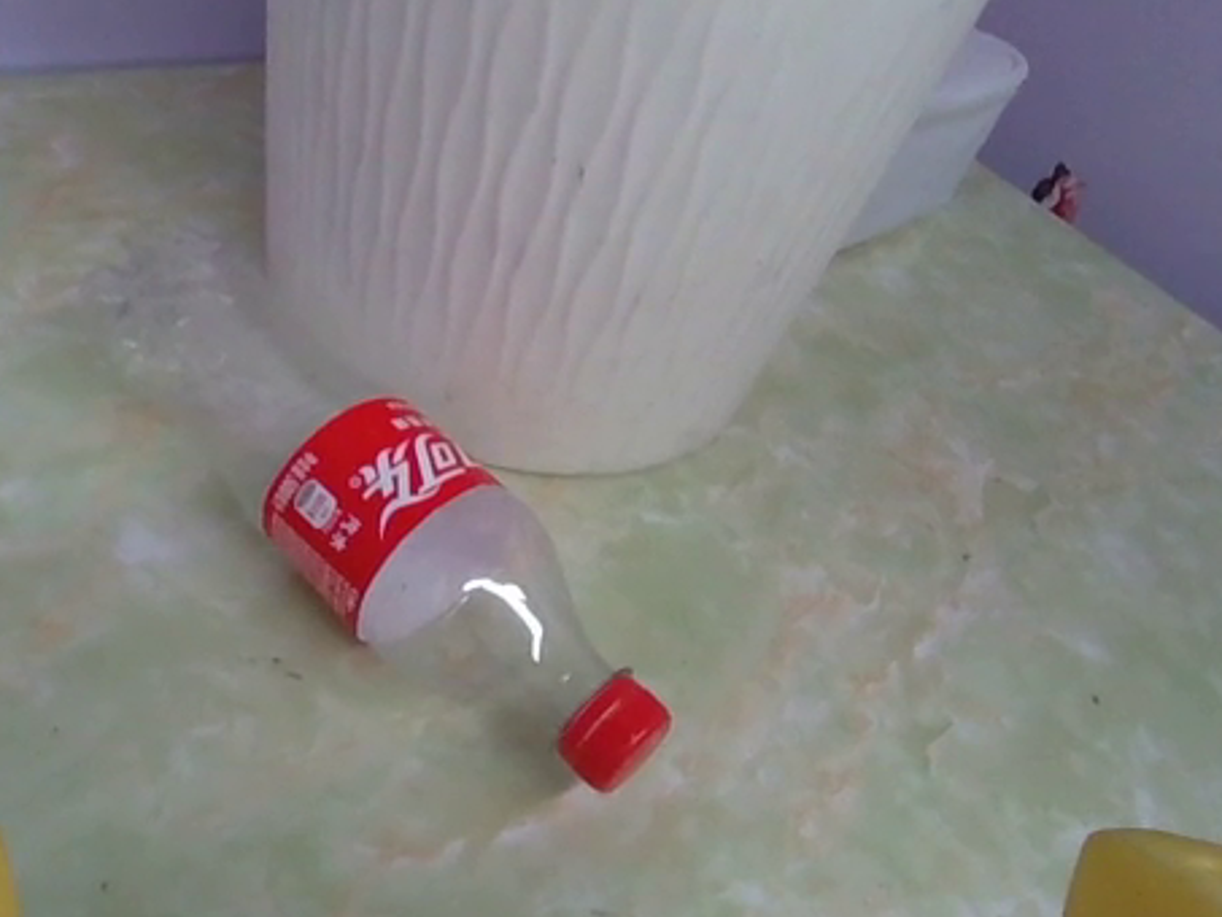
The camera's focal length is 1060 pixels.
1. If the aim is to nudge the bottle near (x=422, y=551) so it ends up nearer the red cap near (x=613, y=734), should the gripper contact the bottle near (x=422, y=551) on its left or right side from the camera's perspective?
left
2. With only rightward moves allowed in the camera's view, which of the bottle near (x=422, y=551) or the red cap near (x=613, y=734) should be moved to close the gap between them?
the bottle
